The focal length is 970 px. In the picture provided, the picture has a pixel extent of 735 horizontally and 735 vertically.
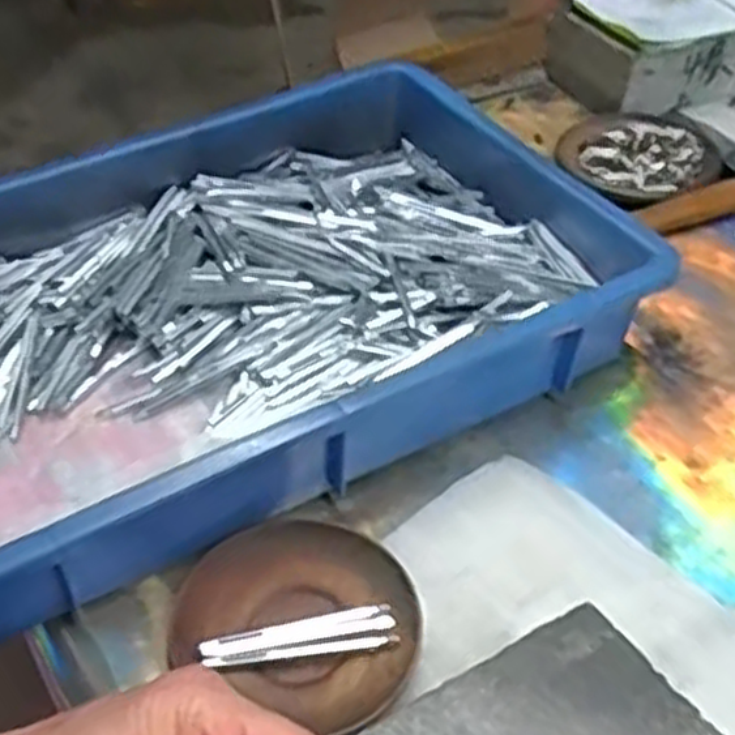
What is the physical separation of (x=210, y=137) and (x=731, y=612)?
41.8 cm

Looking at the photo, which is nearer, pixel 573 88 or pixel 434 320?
pixel 434 320

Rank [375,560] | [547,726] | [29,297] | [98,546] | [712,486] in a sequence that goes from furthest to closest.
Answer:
[29,297]
[712,486]
[375,560]
[98,546]
[547,726]

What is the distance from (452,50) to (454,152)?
0.496 metres

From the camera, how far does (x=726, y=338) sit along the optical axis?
0.611m

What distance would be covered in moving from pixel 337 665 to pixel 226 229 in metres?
0.297

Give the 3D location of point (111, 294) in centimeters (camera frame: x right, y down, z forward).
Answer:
(-15.6, -4.5, 58.4)

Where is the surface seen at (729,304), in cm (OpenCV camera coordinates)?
(22.2, -3.8, 63.2)

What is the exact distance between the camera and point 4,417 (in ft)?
1.762

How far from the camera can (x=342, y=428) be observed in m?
0.466

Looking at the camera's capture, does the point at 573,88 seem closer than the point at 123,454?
No

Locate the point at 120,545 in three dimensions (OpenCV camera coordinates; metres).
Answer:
(-0.113, 0.081, 0.432)

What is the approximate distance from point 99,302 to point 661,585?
352mm

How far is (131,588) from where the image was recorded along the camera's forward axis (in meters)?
0.471

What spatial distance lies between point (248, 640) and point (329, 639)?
0.038 meters

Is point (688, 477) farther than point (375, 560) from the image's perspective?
Yes

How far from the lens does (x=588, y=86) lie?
77.1 centimetres

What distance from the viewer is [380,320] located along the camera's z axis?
56.0 centimetres

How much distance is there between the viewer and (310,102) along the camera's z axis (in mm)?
660

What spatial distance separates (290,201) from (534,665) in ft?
1.186

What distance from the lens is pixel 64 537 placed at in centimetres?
40.5

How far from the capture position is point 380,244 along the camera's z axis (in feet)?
1.980

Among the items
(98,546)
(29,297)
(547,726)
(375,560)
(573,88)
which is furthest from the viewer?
(573,88)
